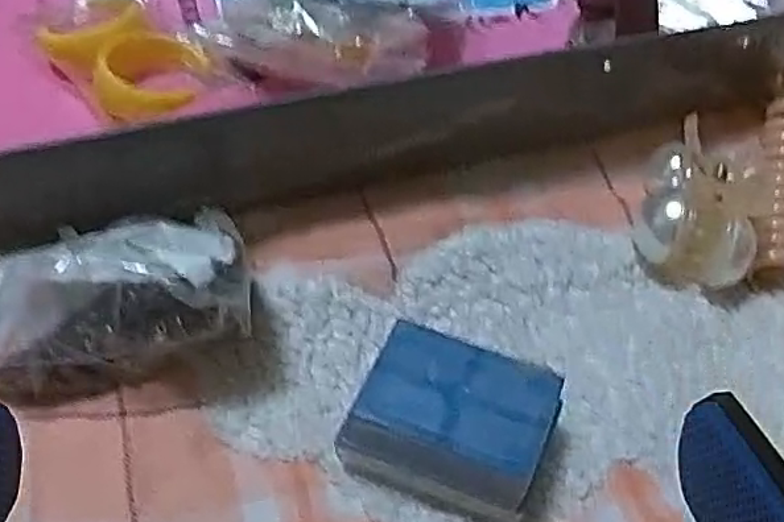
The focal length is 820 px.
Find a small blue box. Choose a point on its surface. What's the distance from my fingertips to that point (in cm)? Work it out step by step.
Where the fingertips would meet: pixel (341, 396), depth: about 13.1 cm
Small blue box: pixel (452, 425), depth: about 16.3 cm
Forward = object depth - fingertip depth = 16.3 - 13.1 = 3.2 cm
Right of the fingertips: about 2.3 cm
Down from the fingertips: about 1.5 cm
Distance = sqrt(forward^2 + right^2 + down^2) = sqrt(3.2^2 + 2.3^2 + 1.5^2) = 4.2 cm
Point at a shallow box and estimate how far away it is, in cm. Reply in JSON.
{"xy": [4, 157], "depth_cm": 18.1}
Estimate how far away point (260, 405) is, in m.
0.190
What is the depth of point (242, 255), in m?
0.186
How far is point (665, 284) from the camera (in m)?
0.219
